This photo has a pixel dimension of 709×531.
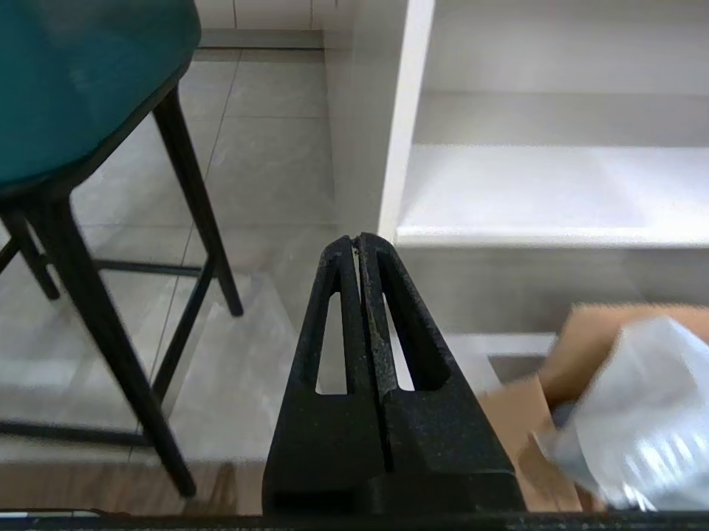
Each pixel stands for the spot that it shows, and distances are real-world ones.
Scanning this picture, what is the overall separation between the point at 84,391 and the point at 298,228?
59.0 cm

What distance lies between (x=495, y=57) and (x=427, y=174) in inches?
10.58

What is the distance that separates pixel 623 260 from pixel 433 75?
55.1 cm

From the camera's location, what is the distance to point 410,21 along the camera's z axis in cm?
32.7

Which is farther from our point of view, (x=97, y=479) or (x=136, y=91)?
(x=97, y=479)

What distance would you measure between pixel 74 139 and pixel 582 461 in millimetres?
573

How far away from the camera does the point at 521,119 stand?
647mm

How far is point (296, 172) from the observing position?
4.434ft

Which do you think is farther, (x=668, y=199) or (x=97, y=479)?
(x=97, y=479)

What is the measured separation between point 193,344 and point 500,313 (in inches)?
22.38

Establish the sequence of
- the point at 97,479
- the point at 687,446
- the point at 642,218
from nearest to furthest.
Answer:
the point at 687,446, the point at 642,218, the point at 97,479

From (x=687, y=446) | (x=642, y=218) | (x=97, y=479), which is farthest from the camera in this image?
(x=97, y=479)

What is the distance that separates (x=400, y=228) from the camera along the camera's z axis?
0.462 m

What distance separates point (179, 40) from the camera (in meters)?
0.480

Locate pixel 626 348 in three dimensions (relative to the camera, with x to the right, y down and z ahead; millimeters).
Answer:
(296, 91, 541)

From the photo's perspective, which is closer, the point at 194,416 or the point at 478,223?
the point at 478,223

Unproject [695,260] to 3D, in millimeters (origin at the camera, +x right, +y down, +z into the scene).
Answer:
(545, -8, 800)

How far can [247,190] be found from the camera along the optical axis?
4.184 feet

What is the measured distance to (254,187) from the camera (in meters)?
1.288

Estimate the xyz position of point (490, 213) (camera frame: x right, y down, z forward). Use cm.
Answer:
(13.5, -5.2, 49.1)

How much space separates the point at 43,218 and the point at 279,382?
0.531 meters

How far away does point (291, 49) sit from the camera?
2003 millimetres

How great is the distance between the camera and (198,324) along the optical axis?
93.3cm
